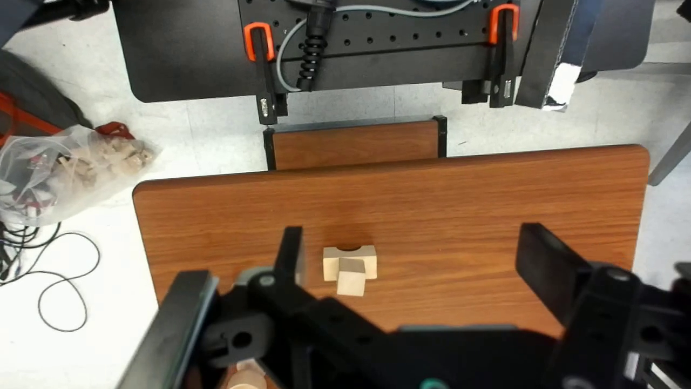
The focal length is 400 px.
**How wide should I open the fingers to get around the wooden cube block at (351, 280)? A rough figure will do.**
Around 3 centimeters.

